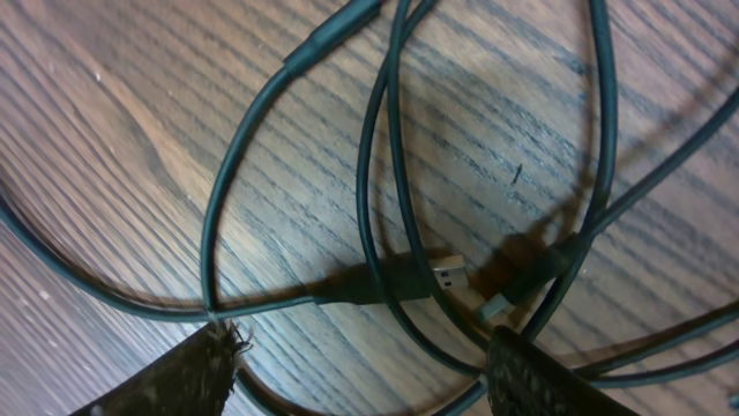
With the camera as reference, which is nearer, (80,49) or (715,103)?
(715,103)

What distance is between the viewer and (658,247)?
11.3 cm

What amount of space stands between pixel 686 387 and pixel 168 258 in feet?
0.585

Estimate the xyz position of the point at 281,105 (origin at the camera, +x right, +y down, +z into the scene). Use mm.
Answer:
(-29, -34, 126)

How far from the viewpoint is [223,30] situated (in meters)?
0.126

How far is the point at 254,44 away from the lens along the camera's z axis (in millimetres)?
125

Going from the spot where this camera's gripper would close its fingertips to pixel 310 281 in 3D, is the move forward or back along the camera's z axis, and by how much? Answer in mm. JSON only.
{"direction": "forward", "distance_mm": 35}

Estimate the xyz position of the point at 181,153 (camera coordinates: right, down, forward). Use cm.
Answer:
(-6.6, -1.9, 13.3)

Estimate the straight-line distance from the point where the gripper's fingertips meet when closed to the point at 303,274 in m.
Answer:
0.043

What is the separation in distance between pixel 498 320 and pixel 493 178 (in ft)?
0.152

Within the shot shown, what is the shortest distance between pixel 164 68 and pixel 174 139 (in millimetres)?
25

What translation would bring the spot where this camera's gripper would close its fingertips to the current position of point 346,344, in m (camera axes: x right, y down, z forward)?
(-0.006, 0.014, 0.036)

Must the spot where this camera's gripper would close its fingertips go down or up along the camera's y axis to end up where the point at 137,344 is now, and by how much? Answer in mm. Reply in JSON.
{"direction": "down", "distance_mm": 18}

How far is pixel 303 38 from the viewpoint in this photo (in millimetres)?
123

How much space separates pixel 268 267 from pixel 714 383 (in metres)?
0.146

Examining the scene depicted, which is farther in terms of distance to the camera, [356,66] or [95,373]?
[95,373]

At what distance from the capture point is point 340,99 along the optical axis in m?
0.123

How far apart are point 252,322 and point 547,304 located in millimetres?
100

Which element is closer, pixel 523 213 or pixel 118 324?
pixel 523 213

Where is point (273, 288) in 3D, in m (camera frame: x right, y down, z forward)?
(-0.033, 0.029, 0.132)

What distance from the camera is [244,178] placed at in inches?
5.13

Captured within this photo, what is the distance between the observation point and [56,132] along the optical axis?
0.139 m

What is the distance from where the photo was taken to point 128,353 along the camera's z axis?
14.3cm

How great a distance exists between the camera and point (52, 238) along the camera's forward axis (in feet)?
0.471

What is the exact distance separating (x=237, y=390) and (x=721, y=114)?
0.180m
